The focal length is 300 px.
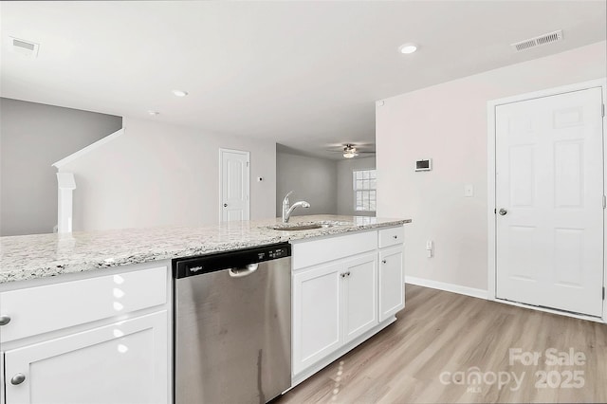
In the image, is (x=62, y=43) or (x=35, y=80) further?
(x=35, y=80)

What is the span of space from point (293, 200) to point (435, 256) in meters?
6.05

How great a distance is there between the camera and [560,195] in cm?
255

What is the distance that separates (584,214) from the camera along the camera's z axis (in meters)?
2.45

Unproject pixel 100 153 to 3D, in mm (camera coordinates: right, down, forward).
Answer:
(-3029, -727, 4438)

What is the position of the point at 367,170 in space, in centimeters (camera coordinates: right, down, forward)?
(202, -100, 942)

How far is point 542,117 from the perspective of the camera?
263 cm

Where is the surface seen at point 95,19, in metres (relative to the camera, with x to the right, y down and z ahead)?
(-1.45, -1.27, 2.07)

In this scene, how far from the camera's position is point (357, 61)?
9.01 ft

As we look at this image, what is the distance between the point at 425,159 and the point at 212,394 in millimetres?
3106

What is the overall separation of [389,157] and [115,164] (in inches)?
159

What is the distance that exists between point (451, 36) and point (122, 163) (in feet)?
15.2

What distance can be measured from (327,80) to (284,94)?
69cm

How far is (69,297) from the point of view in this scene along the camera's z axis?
0.92m

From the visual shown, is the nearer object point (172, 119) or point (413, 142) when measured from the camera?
point (413, 142)

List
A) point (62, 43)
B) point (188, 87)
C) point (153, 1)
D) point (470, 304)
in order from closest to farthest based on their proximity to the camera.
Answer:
point (153, 1) < point (62, 43) < point (470, 304) < point (188, 87)

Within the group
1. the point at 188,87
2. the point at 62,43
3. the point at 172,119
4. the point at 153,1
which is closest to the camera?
the point at 153,1

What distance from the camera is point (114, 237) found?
1426mm

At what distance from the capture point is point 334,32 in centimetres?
227

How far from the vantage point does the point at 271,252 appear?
143cm

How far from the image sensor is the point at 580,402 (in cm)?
141

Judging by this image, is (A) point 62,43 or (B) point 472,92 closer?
(A) point 62,43

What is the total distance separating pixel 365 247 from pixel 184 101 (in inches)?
124
